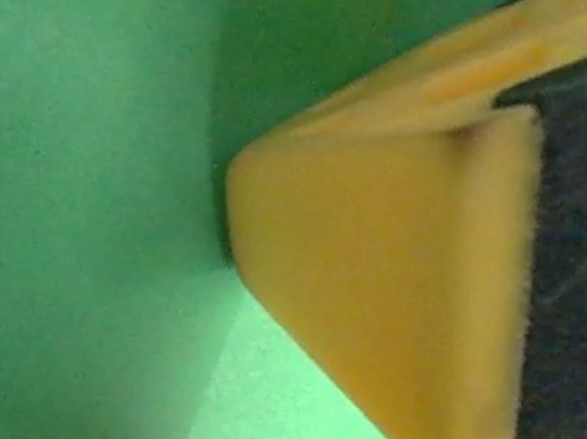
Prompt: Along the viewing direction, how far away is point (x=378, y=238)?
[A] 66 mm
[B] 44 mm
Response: A

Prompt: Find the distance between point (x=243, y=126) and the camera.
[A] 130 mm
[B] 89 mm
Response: B

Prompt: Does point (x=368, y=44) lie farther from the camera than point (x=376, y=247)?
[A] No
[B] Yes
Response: B

